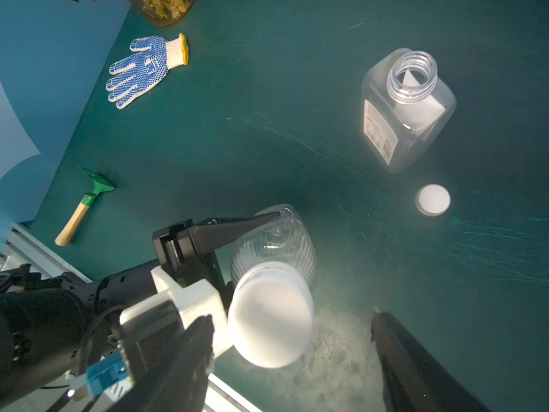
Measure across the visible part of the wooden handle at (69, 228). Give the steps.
Physical span ≈ 9.6 cm
Edges: (59, 245), (86, 205)
Span in the image = √((86 − 59)² + (245 − 205)²) = 48 px
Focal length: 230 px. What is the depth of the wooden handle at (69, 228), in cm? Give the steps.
Distance from the camera = focal length × physical span ÷ span in the image = 230 × 9.6 ÷ 48 = 46.0 cm
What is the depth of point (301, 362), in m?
0.338
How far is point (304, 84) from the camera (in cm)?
41.9
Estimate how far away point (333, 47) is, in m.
0.417
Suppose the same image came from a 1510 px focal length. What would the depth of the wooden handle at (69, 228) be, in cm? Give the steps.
Distance from the camera = focal length × physical span ÷ span in the image = 1510 × 9.6 ÷ 48 = 302.0 cm
